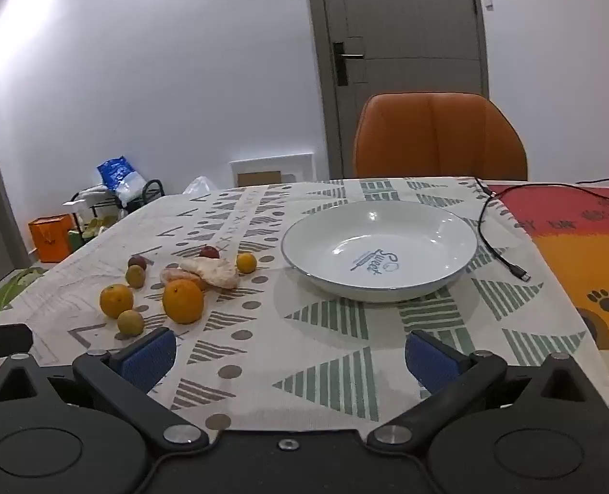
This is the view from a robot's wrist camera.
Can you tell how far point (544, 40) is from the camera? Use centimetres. 94.4 centimetres
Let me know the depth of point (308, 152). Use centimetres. 191.2 centimetres
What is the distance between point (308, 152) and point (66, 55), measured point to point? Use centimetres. 178.7 centimetres
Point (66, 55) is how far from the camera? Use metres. 1.752 metres
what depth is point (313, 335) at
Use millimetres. 305 millimetres
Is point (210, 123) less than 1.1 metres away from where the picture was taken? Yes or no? no
